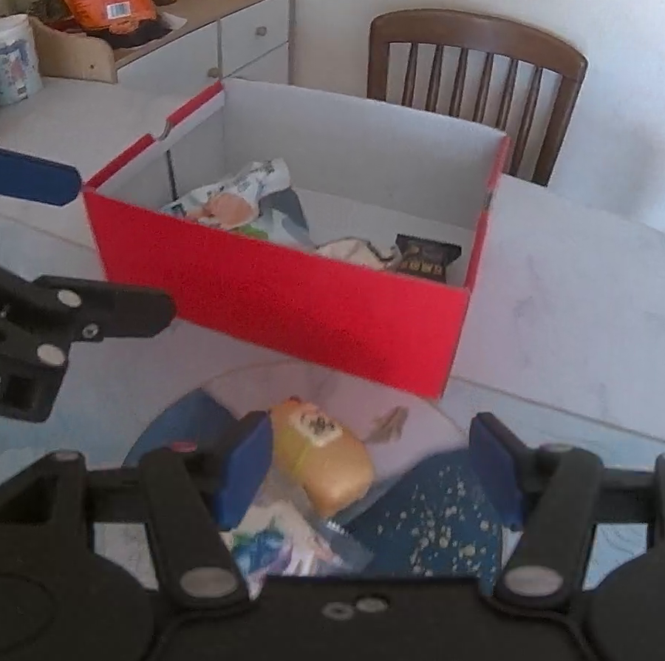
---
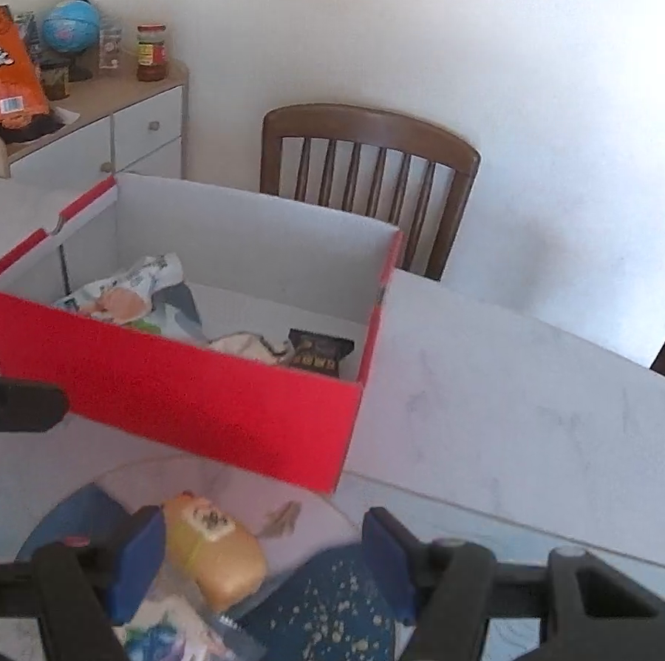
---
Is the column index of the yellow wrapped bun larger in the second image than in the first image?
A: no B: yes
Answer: A: no
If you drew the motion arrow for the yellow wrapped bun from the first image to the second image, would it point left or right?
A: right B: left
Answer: B: left
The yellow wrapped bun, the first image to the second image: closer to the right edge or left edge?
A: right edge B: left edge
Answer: B: left edge
